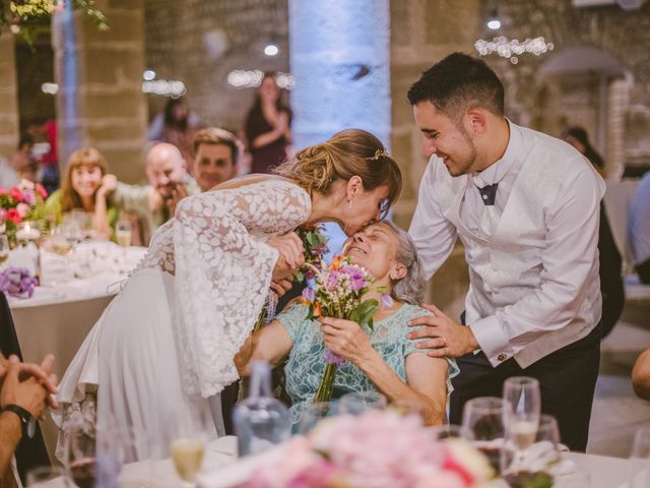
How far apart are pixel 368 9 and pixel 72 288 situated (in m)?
1.91

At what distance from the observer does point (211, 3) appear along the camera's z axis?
39.9 ft

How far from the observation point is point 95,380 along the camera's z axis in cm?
248

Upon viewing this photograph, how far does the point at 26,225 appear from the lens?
14.6 feet

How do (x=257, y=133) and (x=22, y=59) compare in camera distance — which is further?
(x=22, y=59)

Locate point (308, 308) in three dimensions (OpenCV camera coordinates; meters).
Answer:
(-0.05, 0.19, 2.58)

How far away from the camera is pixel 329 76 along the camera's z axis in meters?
4.05

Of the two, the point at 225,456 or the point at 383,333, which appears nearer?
the point at 225,456

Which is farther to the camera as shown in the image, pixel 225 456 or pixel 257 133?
pixel 257 133

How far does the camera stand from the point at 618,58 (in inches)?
464

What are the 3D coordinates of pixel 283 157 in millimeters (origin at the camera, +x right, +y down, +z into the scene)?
(-431, -910, 9195)

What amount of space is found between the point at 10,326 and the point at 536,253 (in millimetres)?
1671

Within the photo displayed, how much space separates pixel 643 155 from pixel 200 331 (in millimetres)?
11570

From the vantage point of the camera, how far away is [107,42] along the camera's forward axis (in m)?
7.33

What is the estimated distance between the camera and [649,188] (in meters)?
6.38

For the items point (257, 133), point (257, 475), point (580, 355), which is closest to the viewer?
point (257, 475)

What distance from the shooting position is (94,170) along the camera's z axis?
581 cm

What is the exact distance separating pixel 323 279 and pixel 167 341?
506 millimetres

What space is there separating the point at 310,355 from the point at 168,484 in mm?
968

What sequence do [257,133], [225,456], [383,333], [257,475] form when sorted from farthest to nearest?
[257,133] → [383,333] → [225,456] → [257,475]

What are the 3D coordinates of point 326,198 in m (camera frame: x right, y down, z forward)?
(0.00, -0.13, 2.61)

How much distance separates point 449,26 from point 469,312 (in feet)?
5.62

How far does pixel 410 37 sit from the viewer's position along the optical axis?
13.9 ft
